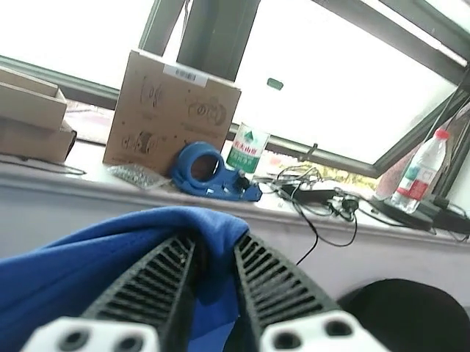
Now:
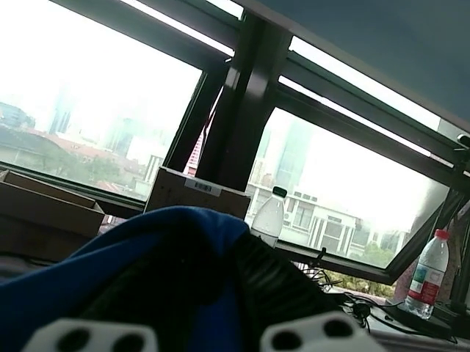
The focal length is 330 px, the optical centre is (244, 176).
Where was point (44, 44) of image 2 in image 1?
out of view
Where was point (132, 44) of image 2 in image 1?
out of view
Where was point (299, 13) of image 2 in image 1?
out of view
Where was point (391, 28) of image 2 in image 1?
out of view
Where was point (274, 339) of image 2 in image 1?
on the gripper
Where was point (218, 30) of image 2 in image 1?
out of view
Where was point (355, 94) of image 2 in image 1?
out of view
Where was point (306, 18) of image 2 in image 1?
out of view
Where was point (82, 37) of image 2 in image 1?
out of view
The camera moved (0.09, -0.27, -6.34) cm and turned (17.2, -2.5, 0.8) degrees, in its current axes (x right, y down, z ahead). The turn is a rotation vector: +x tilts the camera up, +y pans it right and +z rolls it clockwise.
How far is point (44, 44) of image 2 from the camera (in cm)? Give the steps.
In image 1: out of view, so can't triangulate
Estimated depth ≈ 73.9 cm
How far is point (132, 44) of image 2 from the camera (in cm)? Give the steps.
In image 1: out of view, so can't triangulate
Estimated depth ≈ 78.8 cm
